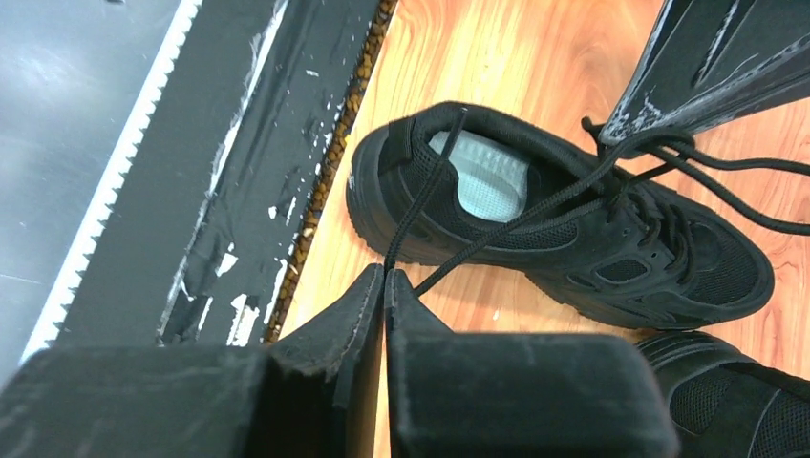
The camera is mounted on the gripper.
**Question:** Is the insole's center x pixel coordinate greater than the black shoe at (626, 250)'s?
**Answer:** no

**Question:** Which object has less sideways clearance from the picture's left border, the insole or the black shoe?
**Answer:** the insole

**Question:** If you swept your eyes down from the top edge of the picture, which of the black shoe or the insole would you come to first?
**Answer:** the insole

